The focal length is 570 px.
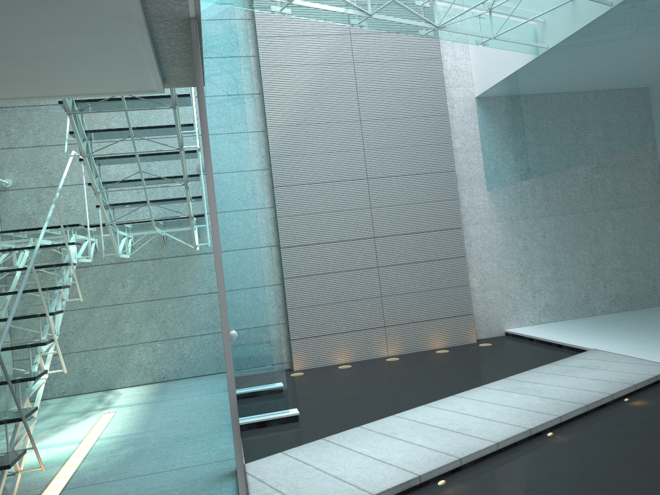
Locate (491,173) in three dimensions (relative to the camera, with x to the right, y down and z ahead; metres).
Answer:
(1.79, -0.61, 6.33)

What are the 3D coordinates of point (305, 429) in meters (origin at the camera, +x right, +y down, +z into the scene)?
(-0.16, 1.32, 3.74)

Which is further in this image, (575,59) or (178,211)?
(178,211)

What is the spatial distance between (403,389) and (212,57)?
114 inches

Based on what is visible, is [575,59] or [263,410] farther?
[575,59]

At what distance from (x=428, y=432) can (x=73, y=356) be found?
12.4 feet

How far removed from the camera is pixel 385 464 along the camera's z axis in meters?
2.82

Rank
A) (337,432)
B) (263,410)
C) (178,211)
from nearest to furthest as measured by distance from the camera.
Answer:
(337,432) → (263,410) → (178,211)

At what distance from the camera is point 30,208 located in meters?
5.50

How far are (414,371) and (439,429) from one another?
185 centimetres

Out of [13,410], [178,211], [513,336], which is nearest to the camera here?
[13,410]

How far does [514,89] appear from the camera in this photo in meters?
5.71

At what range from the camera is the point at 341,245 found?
232 inches

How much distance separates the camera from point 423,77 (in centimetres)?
621

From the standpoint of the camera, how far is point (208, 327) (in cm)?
574

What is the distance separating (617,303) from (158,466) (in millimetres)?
5583

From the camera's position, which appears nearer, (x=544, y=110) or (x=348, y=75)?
(x=544, y=110)

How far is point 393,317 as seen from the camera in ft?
19.5

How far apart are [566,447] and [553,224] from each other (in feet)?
13.4

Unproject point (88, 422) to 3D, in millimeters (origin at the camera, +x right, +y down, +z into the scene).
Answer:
(-1839, 1484, 4353)

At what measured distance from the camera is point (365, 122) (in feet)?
19.8

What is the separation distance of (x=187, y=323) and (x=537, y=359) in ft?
10.9

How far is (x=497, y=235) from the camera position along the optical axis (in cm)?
645
